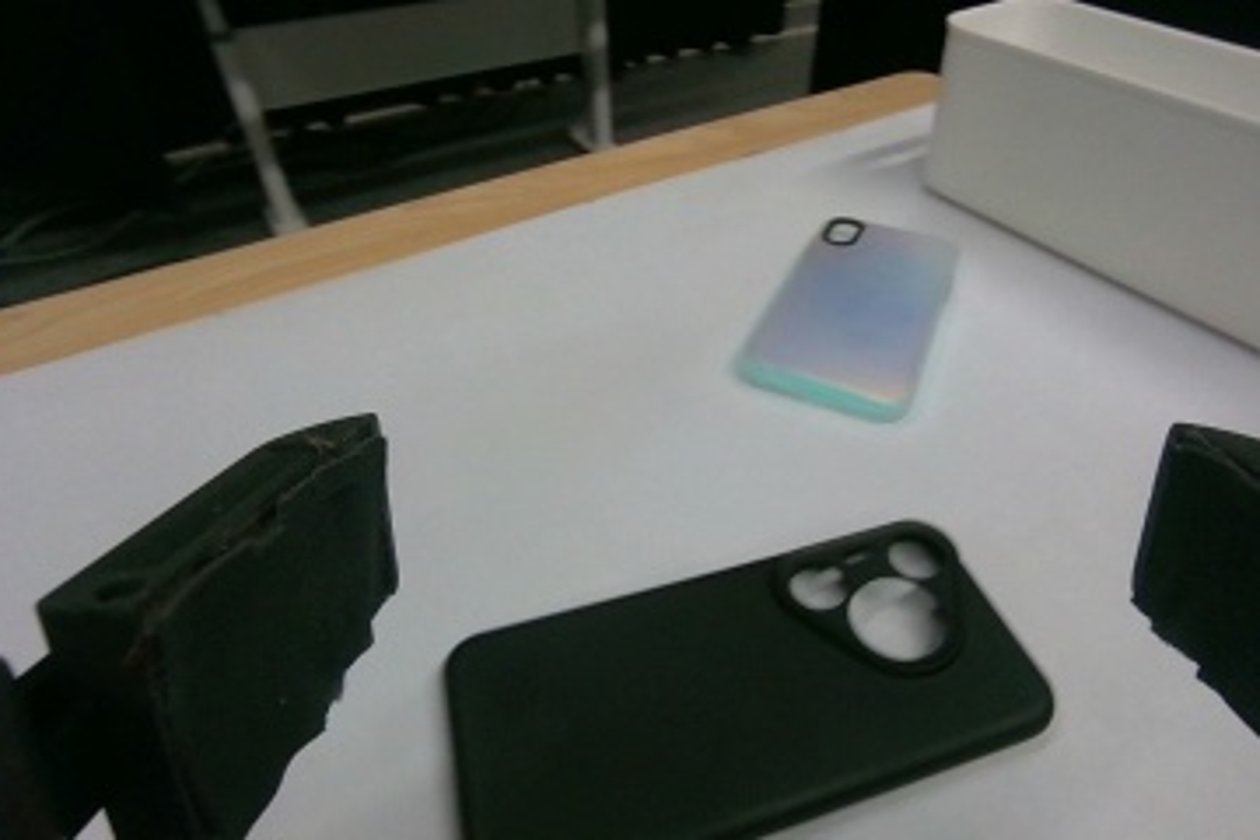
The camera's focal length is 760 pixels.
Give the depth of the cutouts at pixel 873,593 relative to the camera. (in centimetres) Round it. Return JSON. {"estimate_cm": 24}
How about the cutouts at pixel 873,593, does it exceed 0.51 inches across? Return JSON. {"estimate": true}
